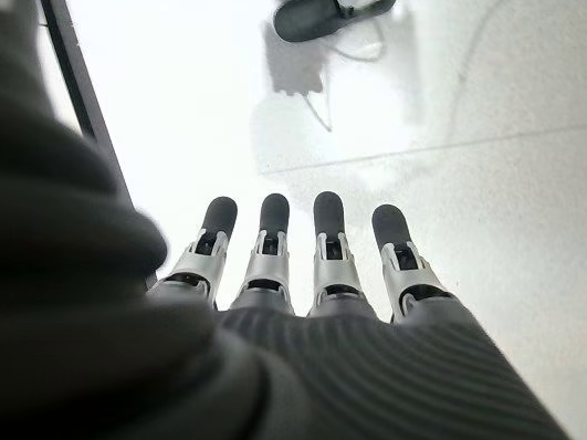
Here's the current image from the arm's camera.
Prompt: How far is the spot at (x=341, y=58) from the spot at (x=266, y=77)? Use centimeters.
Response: Roughly 12.3 cm in a straight line.

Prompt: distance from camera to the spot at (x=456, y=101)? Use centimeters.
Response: 51.3 cm from the camera.

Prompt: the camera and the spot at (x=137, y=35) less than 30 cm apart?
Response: No

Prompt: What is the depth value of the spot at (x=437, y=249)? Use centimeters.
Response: Somewhere near 60.3 cm.

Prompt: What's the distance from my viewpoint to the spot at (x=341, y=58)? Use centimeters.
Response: The camera is 51.3 cm from the spot at (x=341, y=58).

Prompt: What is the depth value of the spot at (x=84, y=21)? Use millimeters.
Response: The camera is 534 mm from the spot at (x=84, y=21).

